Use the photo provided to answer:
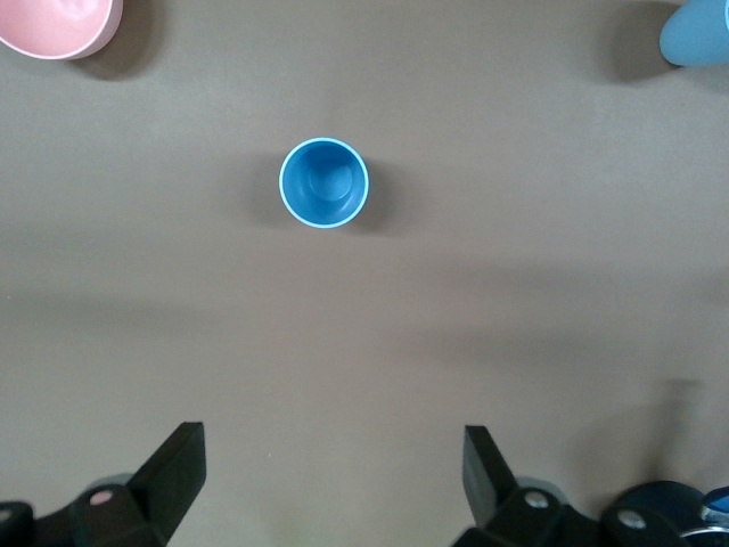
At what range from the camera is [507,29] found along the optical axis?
0.453 meters

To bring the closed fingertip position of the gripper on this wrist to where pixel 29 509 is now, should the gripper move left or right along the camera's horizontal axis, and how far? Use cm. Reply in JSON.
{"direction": "left", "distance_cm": 7.3}

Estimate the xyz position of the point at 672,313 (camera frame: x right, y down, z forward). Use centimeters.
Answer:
(37.2, 4.7, 53.2)

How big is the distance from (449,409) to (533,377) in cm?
11.4

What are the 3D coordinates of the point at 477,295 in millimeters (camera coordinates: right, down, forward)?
(132, 24, 527)

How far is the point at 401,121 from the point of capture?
18.78 inches

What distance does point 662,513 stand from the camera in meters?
0.546

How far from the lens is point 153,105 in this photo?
474 mm

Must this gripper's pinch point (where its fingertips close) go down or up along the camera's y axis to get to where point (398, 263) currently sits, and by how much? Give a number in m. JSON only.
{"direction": "up", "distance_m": 0.073}

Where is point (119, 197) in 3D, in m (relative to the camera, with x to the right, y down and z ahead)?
(-0.283, -0.088, 0.499)

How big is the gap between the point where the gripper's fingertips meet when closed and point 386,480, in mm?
486

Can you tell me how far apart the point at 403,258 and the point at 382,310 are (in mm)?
69

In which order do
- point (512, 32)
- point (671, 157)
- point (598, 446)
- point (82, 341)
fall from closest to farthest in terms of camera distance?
point (512, 32) → point (671, 157) → point (82, 341) → point (598, 446)

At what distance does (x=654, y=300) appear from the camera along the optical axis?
0.527 metres

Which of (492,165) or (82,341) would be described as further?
(82,341)

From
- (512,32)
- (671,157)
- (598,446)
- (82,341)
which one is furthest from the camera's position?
(598,446)

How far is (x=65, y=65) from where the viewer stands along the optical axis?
46.4 centimetres

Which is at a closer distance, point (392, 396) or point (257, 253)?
point (257, 253)

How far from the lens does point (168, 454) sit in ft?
0.411

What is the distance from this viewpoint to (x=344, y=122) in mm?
478

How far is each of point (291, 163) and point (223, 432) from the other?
1.227ft

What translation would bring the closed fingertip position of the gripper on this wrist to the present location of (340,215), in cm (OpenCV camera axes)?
(-1.6, -11.8, 27.0)

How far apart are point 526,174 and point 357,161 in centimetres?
20.4

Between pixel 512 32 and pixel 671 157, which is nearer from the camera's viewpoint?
pixel 512 32

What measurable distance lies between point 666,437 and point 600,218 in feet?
1.034

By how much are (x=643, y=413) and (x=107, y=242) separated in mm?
699

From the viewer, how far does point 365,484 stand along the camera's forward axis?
598 millimetres
